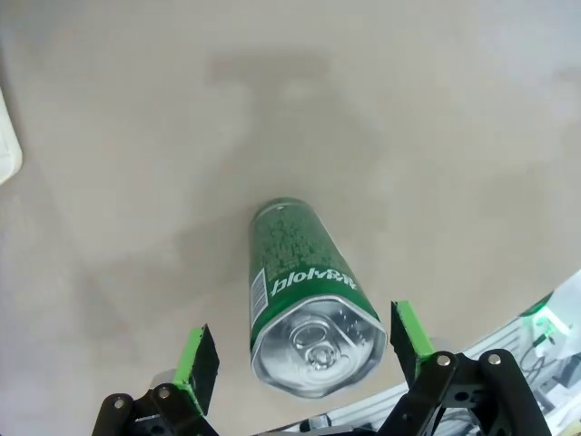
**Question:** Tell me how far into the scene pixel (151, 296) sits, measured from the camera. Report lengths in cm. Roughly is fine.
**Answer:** 24 cm

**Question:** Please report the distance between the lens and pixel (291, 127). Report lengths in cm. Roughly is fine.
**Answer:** 22 cm

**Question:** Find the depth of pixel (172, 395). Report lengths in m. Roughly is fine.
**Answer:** 0.09 m

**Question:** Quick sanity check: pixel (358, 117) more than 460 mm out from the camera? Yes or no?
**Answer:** no

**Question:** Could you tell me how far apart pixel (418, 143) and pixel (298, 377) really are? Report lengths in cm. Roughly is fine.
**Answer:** 19 cm

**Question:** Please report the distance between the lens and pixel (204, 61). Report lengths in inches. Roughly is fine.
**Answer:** 8 in

